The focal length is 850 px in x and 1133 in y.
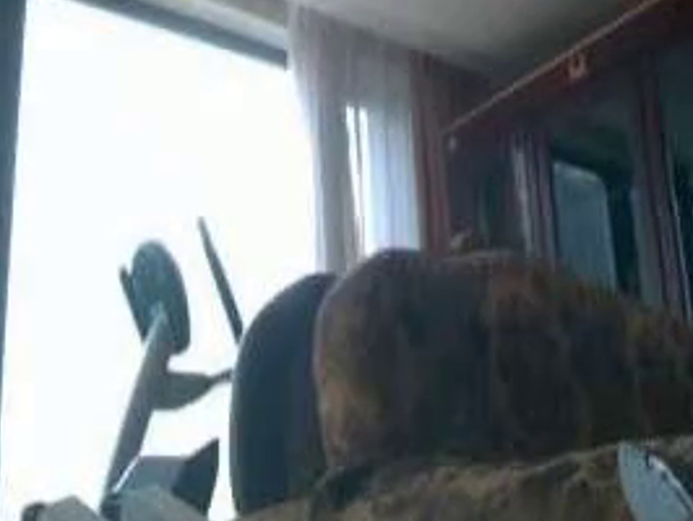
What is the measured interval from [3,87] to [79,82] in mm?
294

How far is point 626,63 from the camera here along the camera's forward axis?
3.14 m

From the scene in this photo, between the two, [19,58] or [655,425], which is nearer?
[655,425]

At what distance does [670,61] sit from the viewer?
3.03 metres

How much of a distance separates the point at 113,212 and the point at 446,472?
2.59 meters

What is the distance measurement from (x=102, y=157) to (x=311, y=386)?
2.29m

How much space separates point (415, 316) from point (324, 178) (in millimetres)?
2534

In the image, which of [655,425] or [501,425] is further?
[655,425]

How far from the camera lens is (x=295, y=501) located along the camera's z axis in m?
1.22

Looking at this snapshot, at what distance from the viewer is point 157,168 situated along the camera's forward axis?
3.45m

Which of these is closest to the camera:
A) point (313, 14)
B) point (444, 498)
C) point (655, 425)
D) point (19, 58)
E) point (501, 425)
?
point (444, 498)

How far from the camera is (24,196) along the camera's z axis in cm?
311.1

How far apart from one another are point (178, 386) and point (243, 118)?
1.60 metres

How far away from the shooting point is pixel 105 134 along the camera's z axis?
3.35m

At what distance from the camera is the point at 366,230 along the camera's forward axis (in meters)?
3.73

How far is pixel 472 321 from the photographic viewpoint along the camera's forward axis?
127.9 cm

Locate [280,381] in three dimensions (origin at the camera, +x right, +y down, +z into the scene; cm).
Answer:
(-9.8, 13.4, 127.4)

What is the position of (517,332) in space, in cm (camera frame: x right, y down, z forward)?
(26.9, 8.4, 133.5)

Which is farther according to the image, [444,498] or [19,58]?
[19,58]

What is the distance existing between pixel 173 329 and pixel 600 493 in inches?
67.12

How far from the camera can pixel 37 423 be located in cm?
297.8

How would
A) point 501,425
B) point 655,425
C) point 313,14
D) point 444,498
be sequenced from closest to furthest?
point 444,498
point 501,425
point 655,425
point 313,14

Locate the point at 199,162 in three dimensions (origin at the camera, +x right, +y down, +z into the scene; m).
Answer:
(-0.616, -0.310, 3.560)
